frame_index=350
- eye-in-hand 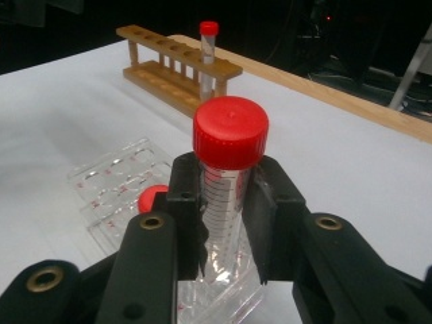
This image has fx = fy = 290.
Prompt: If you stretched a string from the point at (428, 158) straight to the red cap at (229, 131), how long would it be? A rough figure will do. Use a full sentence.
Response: The point at (428, 158) and the red cap at (229, 131) are 0.41m apart.

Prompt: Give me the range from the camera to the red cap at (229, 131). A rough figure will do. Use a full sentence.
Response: The camera is separated from the red cap at (229, 131) by 0.07m.

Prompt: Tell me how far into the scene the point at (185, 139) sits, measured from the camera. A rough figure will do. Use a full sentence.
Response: The point at (185, 139) appears at a camera distance of 0.39m.

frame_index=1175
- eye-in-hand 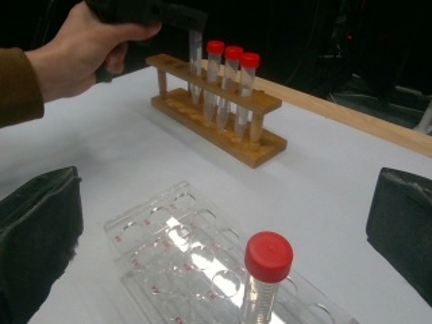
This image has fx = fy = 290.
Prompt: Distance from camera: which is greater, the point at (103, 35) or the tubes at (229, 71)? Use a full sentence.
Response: From the camera's viewpoint, the farther of the point at (103, 35) and the tubes at (229, 71) is the tubes at (229, 71).

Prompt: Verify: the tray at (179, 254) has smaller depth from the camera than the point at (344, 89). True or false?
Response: true

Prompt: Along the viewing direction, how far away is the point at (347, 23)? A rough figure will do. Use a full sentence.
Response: Along the camera's viewing axis, the point at (347, 23) is 1.90m out.

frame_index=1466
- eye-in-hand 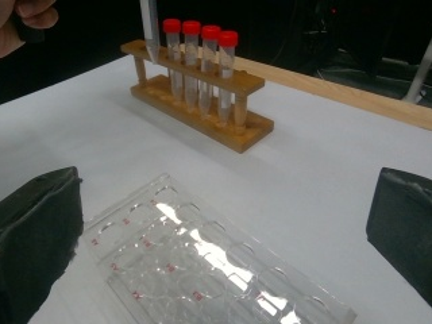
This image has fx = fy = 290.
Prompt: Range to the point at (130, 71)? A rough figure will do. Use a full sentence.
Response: The distance between the lens and the point at (130, 71) is 0.57m.

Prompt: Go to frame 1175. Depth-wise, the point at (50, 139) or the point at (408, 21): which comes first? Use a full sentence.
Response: For the point at (50, 139) versus the point at (408, 21), closer to the camera is the point at (50, 139).

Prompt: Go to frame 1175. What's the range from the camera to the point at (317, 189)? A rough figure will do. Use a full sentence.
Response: The point at (317, 189) lies at roughly 0.35m from the camera.

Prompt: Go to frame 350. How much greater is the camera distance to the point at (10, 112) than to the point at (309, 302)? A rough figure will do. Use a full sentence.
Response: Relative to the camera, the point at (10, 112) is deeper than the point at (309, 302) by 0.35m.

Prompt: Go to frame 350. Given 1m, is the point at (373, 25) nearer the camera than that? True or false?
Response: false

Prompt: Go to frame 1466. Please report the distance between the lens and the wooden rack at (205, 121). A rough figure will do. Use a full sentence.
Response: The distance from the camera to the wooden rack at (205, 121) is 0.39m.

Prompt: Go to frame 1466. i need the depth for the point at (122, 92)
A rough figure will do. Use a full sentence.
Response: The distance between the lens and the point at (122, 92) is 0.50m.

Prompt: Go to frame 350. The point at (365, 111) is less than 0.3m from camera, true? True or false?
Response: false

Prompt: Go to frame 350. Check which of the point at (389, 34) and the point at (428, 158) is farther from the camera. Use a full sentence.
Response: Ranking the point at (389, 34) and the point at (428, 158) by depth, the farther comes out as the point at (389, 34).

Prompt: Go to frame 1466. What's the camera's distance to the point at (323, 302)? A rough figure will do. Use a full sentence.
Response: As far as I can tell, the point at (323, 302) is 0.16m from the camera.

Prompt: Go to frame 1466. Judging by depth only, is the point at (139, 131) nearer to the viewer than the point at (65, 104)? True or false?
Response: true

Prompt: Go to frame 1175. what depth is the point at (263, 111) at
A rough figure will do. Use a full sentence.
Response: The distance between the lens and the point at (263, 111) is 0.33m.

